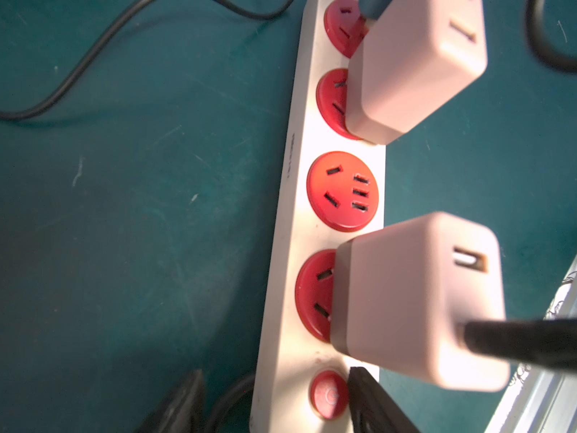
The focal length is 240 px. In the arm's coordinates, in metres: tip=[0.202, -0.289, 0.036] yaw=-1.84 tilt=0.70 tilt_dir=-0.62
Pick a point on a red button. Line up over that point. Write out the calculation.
Red button: pixel (329, 386)
Spot straight below the gripper: (276, 368)
Offset right in the picture ~ 0.018 m
Offset up in the picture ~ -0.003 m
Picture right, in the arm's axes = (cos(yaw), sin(yaw)) = (cos(-1.84), sin(-1.84)) = (-0.266, -0.964)
Picture up, in the arm's axes = (-sin(yaw), cos(yaw)) = (0.964, -0.266)
Move = offset right * picture right + offset up * picture up = 0.018 * (-0.266, -0.964) + (-0.003) * (0.964, -0.266) = (-0.008, -0.017) m
Target = tip + move = (0.202, -0.289) + (-0.008, -0.017) = (0.194, -0.306) m
Length of the move = sqrt((-0.008)**2 + (-0.017)**2) = 0.019 m
Lined up already (within 0.02 m)? 0.019 < 0.02, so yes
